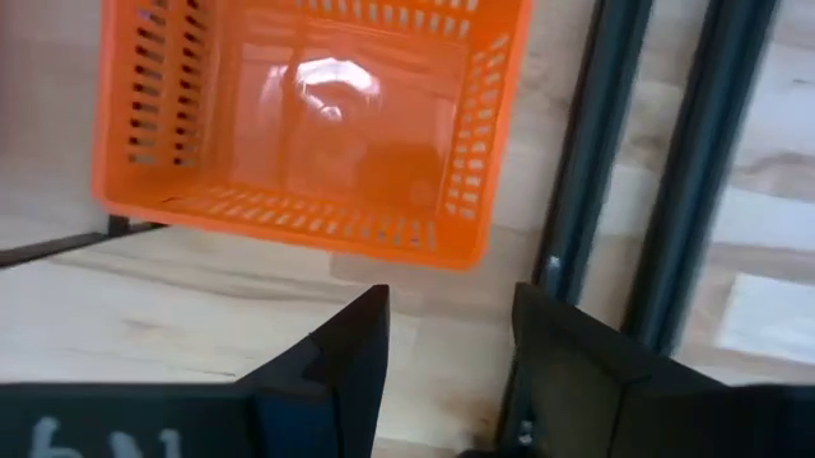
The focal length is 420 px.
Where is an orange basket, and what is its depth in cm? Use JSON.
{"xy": [303, 115], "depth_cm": 21.2}
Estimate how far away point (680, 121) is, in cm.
21.2
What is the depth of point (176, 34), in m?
0.182
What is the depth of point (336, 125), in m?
0.213
